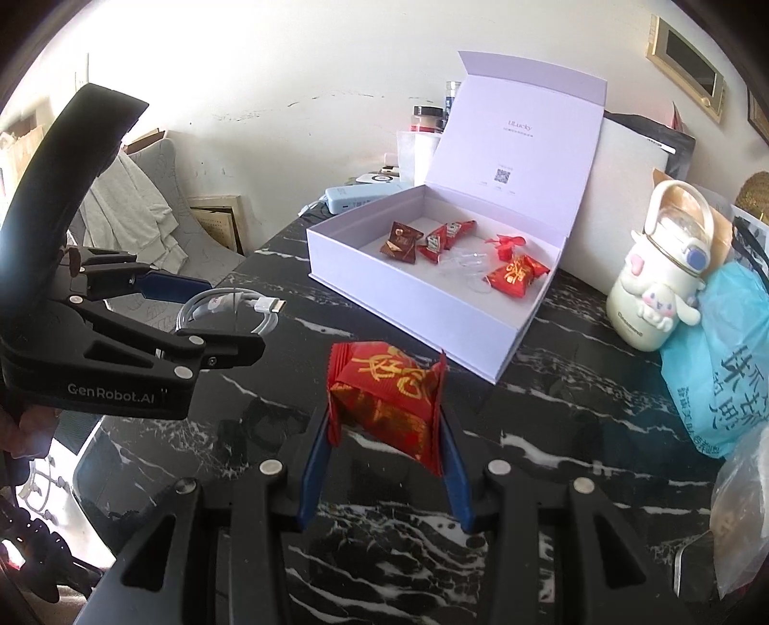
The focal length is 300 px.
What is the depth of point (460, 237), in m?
0.390
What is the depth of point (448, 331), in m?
0.228
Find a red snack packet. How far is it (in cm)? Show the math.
Location: (380, 391)
Edge pixels: (328, 405), (439, 409)
Apparent size = √((439 − 328)² + (409 − 405)²) = 111 px
True size ≈ 3.9 cm
Depth = focal length × true size ÷ apparent size = 300 × 3.9 ÷ 111 = 10.5 cm
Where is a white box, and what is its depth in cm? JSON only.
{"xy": [527, 120], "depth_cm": 29.9}
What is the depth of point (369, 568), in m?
0.132
